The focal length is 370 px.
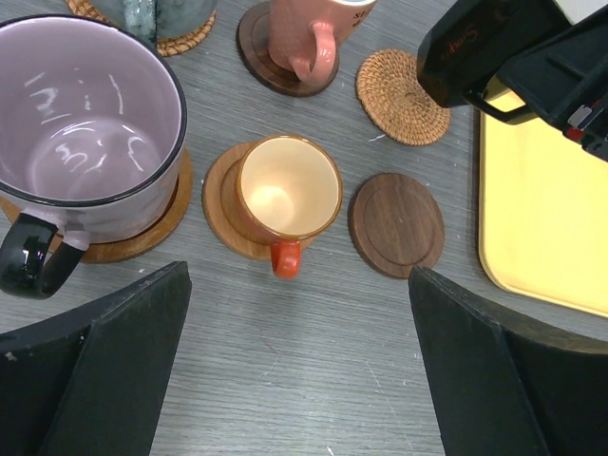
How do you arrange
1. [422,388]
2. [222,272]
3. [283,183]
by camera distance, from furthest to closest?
[422,388] → [222,272] → [283,183]

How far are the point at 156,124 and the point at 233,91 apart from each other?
3.89 inches

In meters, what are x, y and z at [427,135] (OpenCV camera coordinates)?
(0.112, -0.086, 0.339)

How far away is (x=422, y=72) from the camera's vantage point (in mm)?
285

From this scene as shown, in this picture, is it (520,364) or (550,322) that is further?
(550,322)

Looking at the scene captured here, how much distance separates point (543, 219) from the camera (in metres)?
0.373

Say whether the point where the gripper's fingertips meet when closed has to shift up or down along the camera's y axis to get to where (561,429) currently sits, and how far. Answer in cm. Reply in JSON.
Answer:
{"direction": "down", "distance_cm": 1.9}

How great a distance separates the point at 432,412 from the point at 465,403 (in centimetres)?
21.1

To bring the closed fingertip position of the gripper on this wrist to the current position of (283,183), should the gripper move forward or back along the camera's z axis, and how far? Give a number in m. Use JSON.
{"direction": "forward", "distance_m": 0.068}

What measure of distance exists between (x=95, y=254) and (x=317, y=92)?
209mm

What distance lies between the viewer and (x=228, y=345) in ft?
0.791

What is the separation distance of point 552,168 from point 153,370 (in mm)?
438

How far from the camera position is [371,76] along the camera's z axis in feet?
1.098

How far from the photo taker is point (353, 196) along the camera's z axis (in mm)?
300

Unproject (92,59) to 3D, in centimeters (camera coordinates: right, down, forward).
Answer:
(-10.2, -8.2, 17.7)

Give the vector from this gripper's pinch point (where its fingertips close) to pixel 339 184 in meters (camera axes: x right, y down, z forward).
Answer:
(0.024, -0.044, 0.079)

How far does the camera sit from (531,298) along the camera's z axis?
0.345 meters

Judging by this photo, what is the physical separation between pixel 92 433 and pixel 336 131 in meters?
0.274

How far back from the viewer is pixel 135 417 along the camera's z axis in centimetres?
10.2

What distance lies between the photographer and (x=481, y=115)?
1.218ft

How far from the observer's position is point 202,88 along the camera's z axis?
0.915 ft

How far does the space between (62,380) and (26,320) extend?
6.90 inches

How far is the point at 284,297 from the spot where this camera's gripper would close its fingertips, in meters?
0.117

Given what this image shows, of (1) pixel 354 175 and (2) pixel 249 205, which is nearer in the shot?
(2) pixel 249 205

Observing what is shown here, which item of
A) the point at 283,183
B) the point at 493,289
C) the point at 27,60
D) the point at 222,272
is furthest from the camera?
the point at 493,289

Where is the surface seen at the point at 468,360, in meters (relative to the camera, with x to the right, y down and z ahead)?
(0.043, 0.034, 0.097)

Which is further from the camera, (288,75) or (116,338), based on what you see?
(288,75)
